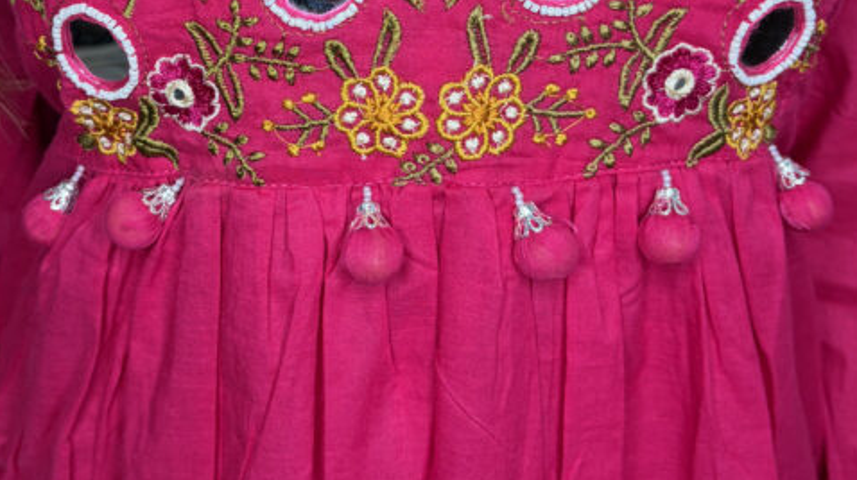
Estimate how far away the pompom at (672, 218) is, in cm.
43.2
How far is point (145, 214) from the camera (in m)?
0.45
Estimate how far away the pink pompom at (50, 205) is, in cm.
47.6
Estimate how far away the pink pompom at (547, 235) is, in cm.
42.0
